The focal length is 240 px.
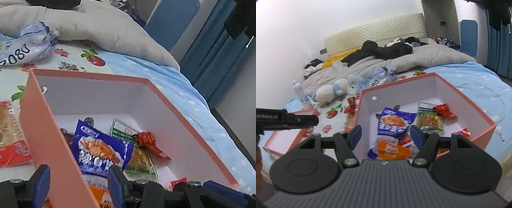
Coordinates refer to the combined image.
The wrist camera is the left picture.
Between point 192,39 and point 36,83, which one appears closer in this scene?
point 36,83

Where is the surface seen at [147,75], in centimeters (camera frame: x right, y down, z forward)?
(7.9, -11.0, 92.1)

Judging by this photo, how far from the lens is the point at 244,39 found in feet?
6.536

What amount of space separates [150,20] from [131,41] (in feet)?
3.847

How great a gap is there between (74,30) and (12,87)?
370mm

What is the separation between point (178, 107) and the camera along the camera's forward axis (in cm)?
84.2

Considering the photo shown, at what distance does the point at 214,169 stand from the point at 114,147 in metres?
0.214

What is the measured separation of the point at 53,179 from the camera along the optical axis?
321 millimetres

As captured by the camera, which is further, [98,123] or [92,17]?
[92,17]

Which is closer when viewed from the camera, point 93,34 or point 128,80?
point 128,80

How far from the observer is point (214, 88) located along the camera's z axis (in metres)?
2.396

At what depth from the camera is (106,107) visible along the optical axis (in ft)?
1.918

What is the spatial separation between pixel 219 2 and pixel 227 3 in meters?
0.093

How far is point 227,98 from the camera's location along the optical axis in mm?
2410

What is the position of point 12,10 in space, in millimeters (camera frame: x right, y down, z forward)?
(-353, -307, 652)

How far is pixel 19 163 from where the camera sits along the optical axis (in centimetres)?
36.0

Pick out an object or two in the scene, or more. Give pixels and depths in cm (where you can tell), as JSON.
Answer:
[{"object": "crumpled plastic bag", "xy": [13, 43], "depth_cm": 54.3}, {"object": "small red pack", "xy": [151, 143], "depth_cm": 56.4}, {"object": "green-edged clear pack", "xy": [139, 161]}, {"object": "blue pack", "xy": [101, 149], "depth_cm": 39.4}, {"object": "orange pack", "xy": [108, 206]}, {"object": "grey quilt", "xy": [23, 2]}]

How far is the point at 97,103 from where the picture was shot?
55.6 cm
